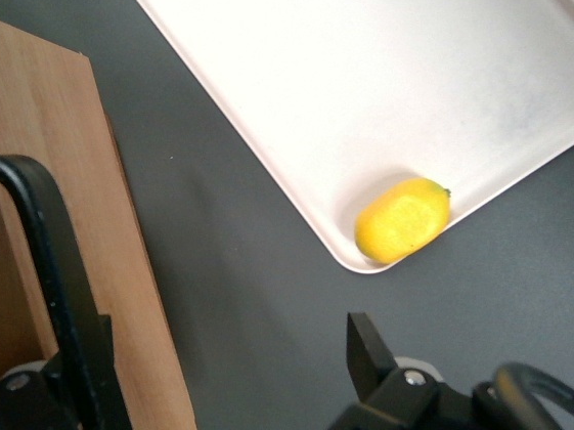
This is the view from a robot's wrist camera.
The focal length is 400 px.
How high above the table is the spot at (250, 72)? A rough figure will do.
0 centimeters

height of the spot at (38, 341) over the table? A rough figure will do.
25 centimeters

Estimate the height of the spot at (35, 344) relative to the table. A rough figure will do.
25 centimeters

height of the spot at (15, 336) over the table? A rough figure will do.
26 centimeters

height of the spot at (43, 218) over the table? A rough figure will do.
27 centimeters

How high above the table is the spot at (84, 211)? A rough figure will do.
19 centimeters

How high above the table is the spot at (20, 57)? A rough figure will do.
20 centimeters

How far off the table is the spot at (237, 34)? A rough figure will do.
0 centimeters

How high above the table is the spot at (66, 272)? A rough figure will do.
27 centimeters

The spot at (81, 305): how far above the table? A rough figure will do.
27 centimeters

